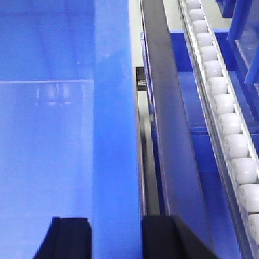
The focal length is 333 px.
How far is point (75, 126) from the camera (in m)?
0.313
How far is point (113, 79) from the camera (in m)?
0.150
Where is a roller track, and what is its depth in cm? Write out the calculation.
Location: (237, 165)
Opposite edges: (218, 166), (255, 153)
Span in the image = sqrt((255 - 218)^2 + (166 - 153)^2) = 39 px
True span ≈ 4.9 cm
Depth = focal length * true span / span in the image = 333 * 4.9 / 39 = 41.8 cm
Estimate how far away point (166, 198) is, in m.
0.321
